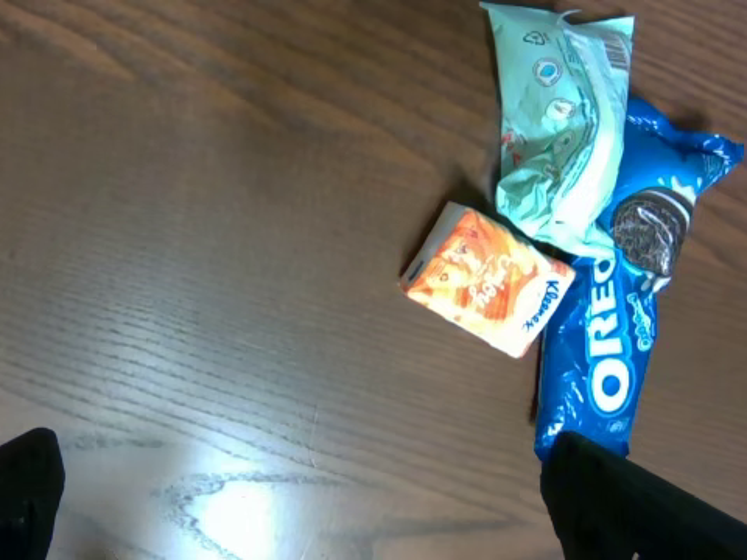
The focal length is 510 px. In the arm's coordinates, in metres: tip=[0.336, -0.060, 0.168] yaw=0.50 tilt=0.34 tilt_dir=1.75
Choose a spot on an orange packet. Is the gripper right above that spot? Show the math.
Orange packet: at (480, 277)
Spot straight below the gripper: (262, 297)
Offset right in the picture ~ 0.105 m
Offset up in the picture ~ 0.015 m
Picture right, in the arm's axes = (cos(yaw), sin(yaw)) = (cos(0.50), sin(0.50)) = (0.878, 0.479)
Picture up, in the arm's axes = (-sin(yaw), cos(yaw)) = (-0.479, 0.878)
Move = offset right * picture right + offset up * picture up = 0.105 * (0.878, 0.479) + 0.015 * (-0.479, 0.878) = (0.085, 0.063) m
Target = tip + move = (0.336, -0.060) + (0.085, 0.063) = (0.421, 0.003) m
Distance to move = sqrt(0.085**2 + 0.063**2) = 0.106 m
Lined up (within 0.02 m)? 0.106 >= 0.02, so no
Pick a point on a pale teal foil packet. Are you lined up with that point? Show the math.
Pale teal foil packet: at (564, 61)
Spot straight below the gripper: (262, 297)
Offset right in the picture ~ 0.135 m
Offset up in the picture ~ 0.116 m
Picture right, in the arm's axes = (cos(yaw), sin(yaw)) = (cos(0.50), sin(0.50)) = (0.878, 0.479)
Picture up, in the arm's axes = (-sin(yaw), cos(yaw)) = (-0.479, 0.878)
Move = offset right * picture right + offset up * picture up = 0.135 * (0.878, 0.479) + 0.116 * (-0.479, 0.878) = (0.063, 0.167) m
Target = tip + move = (0.336, -0.060) + (0.063, 0.167) = (0.399, 0.107) m
Distance to move = sqrt(0.063**2 + 0.167**2) = 0.178 m
Lined up (within 0.02 m)? 0.178 >= 0.02, so no
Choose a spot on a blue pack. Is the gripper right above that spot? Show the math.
Blue pack: at (598, 341)
Spot straight below the gripper: (262, 297)
Offset right in the picture ~ 0.173 m
Offset up in the picture ~ -0.018 m
Picture right, in the arm's axes = (cos(yaw), sin(yaw)) = (cos(0.50), sin(0.50)) = (0.878, 0.479)
Picture up, in the arm's axes = (-sin(yaw), cos(yaw)) = (-0.479, 0.878)
Move = offset right * picture right + offset up * picture up = 0.173 * (0.878, 0.479) + (-0.018) * (-0.479, 0.878) = (0.161, 0.067) m
Target = tip + move = (0.336, -0.060) + (0.161, 0.067) = (0.497, 0.007) m
Distance to move = sqrt(0.161**2 + 0.067**2) = 0.174 m
Lined up (within 0.02 m)? 0.174 >= 0.02, so no
